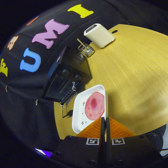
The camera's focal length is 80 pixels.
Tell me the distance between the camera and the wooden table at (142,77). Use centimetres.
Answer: Around 19.6 cm
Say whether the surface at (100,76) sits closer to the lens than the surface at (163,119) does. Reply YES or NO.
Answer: NO
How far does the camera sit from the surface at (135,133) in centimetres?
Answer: Around 14.6 cm
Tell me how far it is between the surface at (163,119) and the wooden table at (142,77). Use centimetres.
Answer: Around 17.5 cm
